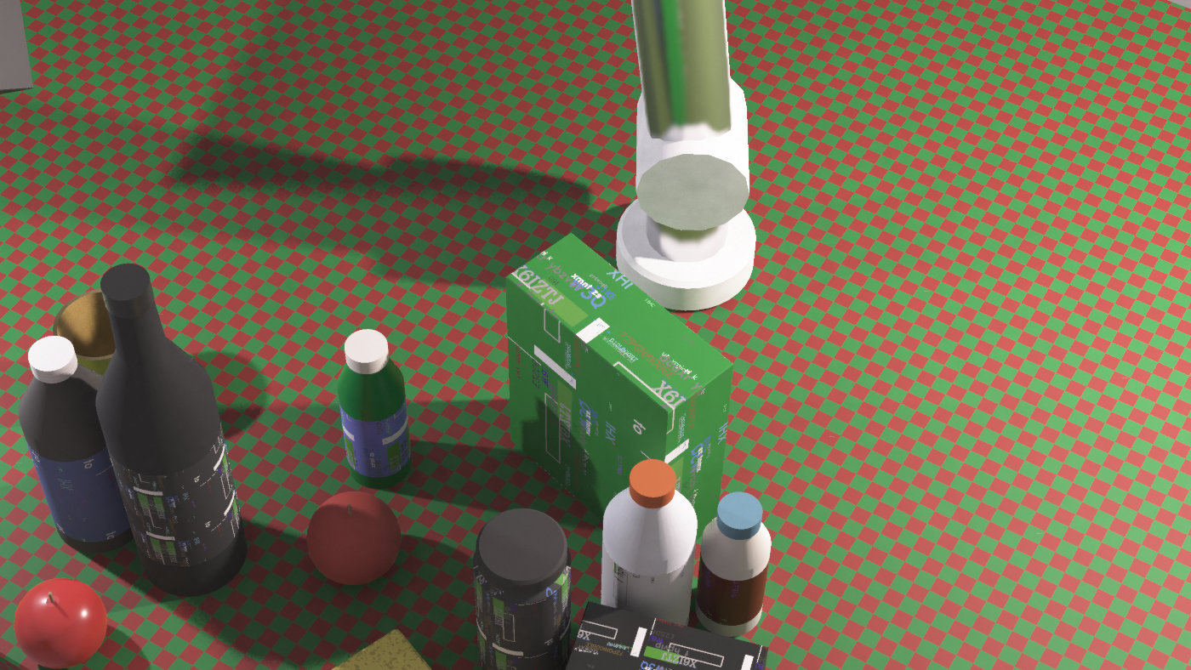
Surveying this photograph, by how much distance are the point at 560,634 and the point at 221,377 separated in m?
0.38

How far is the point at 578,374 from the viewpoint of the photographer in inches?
54.95

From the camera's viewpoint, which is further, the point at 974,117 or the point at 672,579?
the point at 974,117

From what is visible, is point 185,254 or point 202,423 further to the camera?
point 185,254

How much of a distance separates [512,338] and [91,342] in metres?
0.34

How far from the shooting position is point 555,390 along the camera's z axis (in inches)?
56.61

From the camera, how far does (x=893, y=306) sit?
163.5 centimetres

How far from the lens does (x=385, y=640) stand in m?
1.39

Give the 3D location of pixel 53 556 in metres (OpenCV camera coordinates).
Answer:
(-0.392, 0.160, 1.477)

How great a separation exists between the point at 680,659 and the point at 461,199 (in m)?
0.52

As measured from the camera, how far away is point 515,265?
1.66 metres

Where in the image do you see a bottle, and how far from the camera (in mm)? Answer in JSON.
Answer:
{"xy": [71, 449], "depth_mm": 1381}

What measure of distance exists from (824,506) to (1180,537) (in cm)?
26.0

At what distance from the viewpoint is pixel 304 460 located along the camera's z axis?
153.3 cm

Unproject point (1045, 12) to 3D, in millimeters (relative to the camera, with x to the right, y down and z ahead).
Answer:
(409, -293, 1857)

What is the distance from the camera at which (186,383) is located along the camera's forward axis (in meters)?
1.31

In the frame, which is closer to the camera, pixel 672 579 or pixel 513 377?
pixel 672 579

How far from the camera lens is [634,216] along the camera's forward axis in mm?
1646
